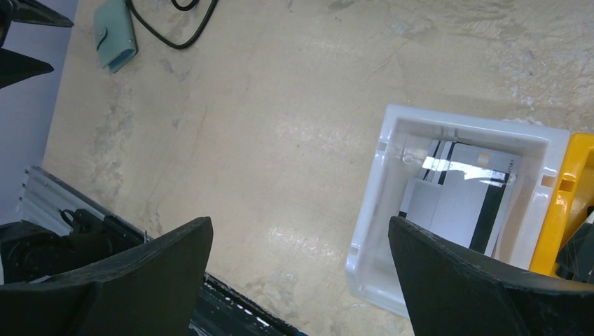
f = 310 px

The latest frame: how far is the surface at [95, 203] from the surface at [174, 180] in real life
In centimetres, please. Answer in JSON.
{"result_cm": 19.9}
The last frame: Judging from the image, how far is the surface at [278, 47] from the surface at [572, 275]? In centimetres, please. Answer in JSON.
{"result_cm": 37.0}
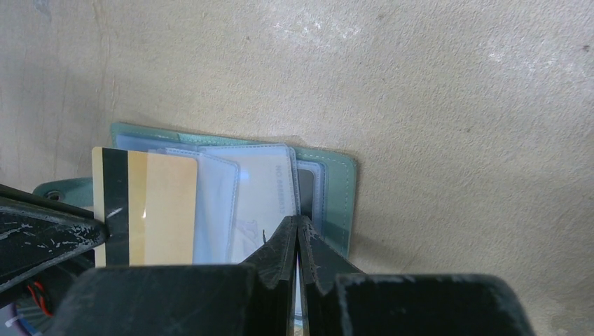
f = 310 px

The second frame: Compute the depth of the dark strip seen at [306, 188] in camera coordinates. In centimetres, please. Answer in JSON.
{"result_cm": 15.0}
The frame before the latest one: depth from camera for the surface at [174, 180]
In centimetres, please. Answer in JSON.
{"result_cm": 45.0}
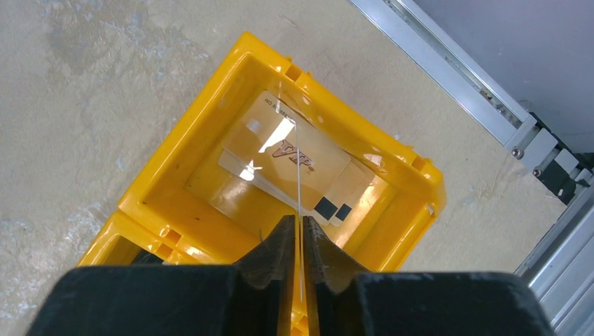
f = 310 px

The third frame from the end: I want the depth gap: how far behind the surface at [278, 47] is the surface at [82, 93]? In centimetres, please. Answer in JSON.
{"result_cm": 18.1}
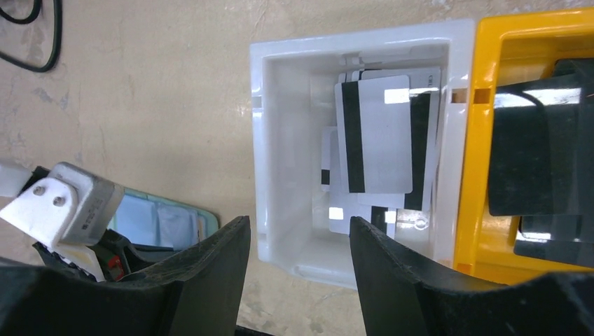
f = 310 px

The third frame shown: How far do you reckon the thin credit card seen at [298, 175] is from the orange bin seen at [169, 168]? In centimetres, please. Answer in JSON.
{"result_cm": 9.9}
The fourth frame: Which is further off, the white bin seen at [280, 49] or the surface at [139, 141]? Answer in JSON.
{"result": "surface at [139, 141]"}
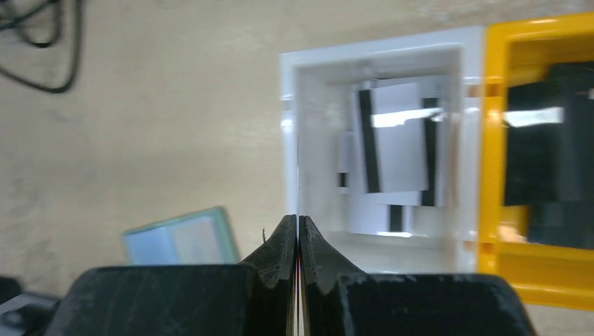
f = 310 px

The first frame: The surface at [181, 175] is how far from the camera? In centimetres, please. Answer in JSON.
{"result_cm": 44.3}
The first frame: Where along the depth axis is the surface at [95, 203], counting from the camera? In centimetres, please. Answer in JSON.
{"result_cm": 53.3}
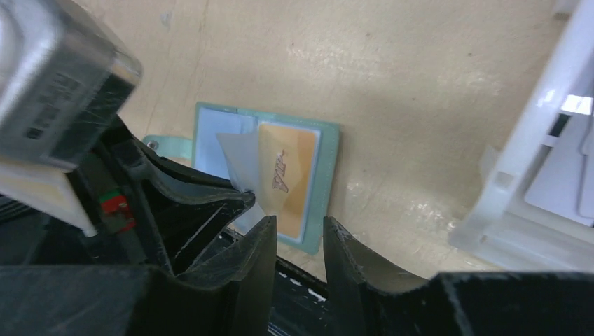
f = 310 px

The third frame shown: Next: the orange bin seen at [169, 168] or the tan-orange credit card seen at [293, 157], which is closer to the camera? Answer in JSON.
{"result": "orange bin"}
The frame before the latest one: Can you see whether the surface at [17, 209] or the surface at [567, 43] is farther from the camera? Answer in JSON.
{"result": "surface at [17, 209]"}
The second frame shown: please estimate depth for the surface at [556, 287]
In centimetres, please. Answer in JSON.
{"result_cm": 12.4}
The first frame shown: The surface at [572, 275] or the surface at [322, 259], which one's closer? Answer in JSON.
{"result": "surface at [572, 275]"}
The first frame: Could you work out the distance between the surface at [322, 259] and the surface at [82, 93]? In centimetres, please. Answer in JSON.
{"result_cm": 54.3}
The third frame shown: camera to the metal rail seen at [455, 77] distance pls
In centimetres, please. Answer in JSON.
{"result_cm": 27.0}
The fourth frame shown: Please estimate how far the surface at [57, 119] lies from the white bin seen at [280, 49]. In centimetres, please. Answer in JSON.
{"result_cm": 37.0}
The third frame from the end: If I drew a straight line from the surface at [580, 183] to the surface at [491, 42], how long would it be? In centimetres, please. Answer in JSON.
{"result_cm": 11.7}
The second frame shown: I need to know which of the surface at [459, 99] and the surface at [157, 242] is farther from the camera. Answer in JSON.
{"result": "surface at [157, 242]"}
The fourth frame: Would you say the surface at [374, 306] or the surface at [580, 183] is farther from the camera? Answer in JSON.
{"result": "surface at [580, 183]"}
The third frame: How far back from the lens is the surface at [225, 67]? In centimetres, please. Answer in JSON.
{"result_cm": 16.4}
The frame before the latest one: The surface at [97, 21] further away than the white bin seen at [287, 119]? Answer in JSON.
{"result": true}
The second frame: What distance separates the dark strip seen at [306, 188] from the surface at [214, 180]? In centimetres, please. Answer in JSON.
{"result_cm": 5.2}
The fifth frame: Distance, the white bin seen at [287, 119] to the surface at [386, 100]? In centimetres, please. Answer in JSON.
{"result_cm": 8.9}
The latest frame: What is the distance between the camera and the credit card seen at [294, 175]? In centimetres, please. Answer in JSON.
{"result_cm": 24.9}
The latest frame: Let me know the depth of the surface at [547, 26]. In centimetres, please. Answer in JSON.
{"result_cm": 16.9}
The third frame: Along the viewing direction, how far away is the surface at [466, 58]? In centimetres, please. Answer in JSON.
{"result_cm": 27.3}
